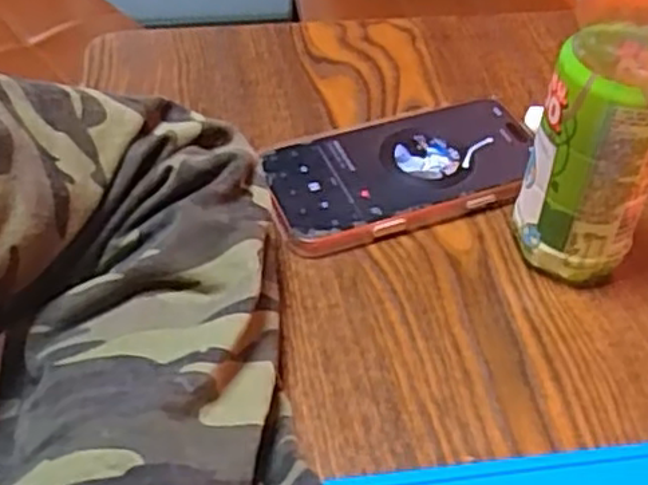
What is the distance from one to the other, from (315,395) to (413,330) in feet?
0.192

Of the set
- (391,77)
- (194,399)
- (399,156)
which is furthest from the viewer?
(391,77)

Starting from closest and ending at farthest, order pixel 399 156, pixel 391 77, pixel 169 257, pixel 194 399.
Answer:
pixel 194 399 → pixel 169 257 → pixel 399 156 → pixel 391 77

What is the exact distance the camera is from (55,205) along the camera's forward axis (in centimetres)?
32.5

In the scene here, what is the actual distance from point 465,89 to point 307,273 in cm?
19.9

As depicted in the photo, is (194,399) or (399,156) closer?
(194,399)

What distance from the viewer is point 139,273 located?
1.095ft

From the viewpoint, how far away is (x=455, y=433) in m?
0.361

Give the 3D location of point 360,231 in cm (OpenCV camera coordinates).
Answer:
(2.0, -0.6, 42.8)

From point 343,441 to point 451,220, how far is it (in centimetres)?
14.9

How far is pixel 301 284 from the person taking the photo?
0.416m

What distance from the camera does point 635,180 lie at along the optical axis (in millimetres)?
367

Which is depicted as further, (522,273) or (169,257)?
(522,273)

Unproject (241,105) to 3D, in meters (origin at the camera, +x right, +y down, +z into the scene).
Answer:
(-0.052, -0.088, 0.522)

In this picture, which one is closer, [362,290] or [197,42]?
[362,290]

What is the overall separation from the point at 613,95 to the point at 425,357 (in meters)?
0.147

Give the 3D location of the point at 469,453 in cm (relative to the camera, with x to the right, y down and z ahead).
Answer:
(6.3, 9.0, 35.5)

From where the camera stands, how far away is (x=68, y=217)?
0.334 metres

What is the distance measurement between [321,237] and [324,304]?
0.039 metres

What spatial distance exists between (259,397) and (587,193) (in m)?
0.175

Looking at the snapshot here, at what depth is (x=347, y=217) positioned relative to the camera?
431mm

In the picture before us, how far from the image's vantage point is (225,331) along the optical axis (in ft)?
1.059

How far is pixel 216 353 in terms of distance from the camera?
31.4 cm
